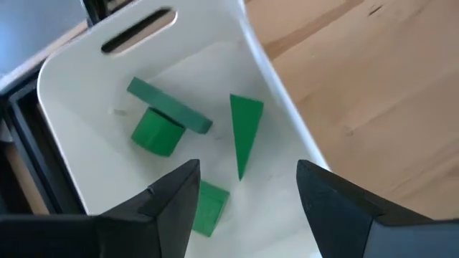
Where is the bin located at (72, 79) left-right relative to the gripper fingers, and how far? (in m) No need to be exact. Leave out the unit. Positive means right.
-0.12

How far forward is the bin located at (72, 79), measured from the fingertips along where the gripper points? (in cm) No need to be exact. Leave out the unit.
6

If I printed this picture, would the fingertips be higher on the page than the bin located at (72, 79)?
no

